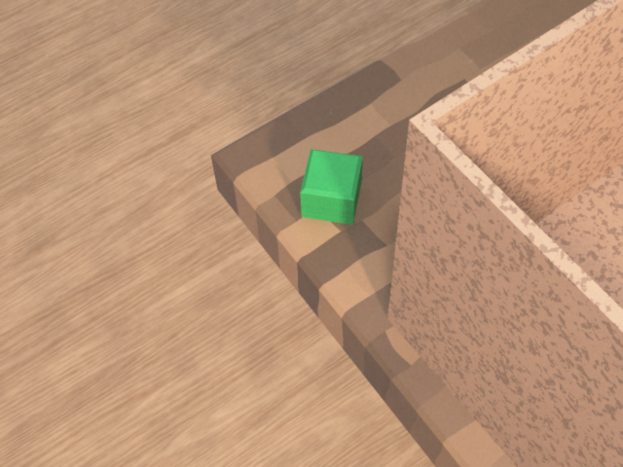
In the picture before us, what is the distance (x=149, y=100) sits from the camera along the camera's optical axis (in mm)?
1500

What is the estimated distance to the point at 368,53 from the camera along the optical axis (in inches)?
60.56

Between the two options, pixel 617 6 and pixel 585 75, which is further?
pixel 585 75

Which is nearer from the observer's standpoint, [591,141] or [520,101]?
[520,101]

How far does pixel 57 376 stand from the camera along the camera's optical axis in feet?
4.173

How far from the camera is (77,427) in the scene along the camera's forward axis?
1.236 m

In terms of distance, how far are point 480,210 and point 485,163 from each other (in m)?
0.052

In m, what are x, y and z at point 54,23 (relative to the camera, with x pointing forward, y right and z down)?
(1.585, -0.421, -0.343)

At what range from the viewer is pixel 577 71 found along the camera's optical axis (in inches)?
11.27

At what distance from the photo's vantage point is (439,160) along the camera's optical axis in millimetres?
248

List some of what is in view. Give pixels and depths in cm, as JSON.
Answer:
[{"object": "block", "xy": [331, 186], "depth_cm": 35.9}]

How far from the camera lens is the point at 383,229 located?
373mm

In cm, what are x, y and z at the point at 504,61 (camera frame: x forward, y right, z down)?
(25.9, 5.2, -4.6)

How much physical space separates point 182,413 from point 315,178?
931 mm

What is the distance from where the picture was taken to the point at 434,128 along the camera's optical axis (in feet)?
0.815

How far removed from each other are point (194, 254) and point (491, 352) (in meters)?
1.093

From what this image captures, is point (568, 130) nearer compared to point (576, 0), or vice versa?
point (568, 130)

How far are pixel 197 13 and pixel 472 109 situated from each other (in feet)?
4.560
